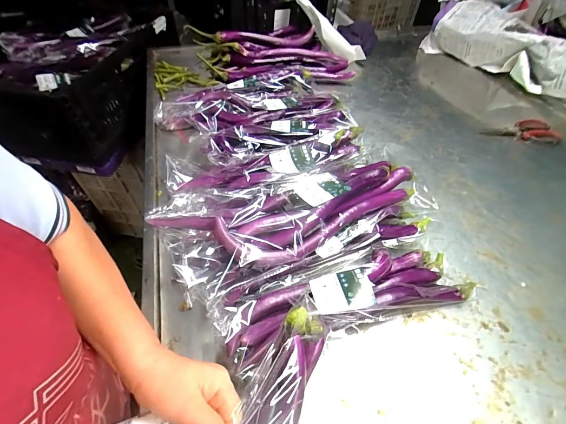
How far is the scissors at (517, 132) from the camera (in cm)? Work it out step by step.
Opposite edges: (480, 132), (561, 139)
Actual size across the line of sight: about 20.4 cm
Size in the image = sqrt((561 - 480)^2 + (139 - 132)^2) = 81 px
Focal length: about 300 px
Depth = focal length * actual size / size in the image = 300 * 20.4 / 81 = 75.6 cm
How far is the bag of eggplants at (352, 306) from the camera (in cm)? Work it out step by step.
Opposite edges: (229, 369), (475, 285)
Actual size across the line of sight: about 37.9 cm
Size in the image = sqrt((475 - 229)^2 + (369 - 285)^2) = 260 px
Depth = focal length * actual size / size in the image = 300 * 37.9 / 260 = 43.7 cm
